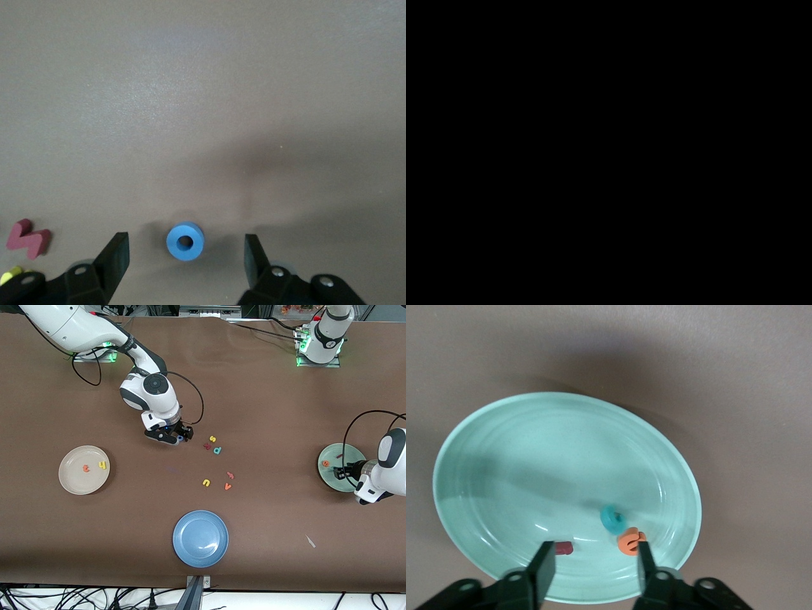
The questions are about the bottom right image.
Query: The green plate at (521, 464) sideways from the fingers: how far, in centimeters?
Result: Just about 5.9 centimeters to the left.
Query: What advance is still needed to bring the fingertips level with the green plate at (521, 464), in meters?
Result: About 0.029 meters along the axis.
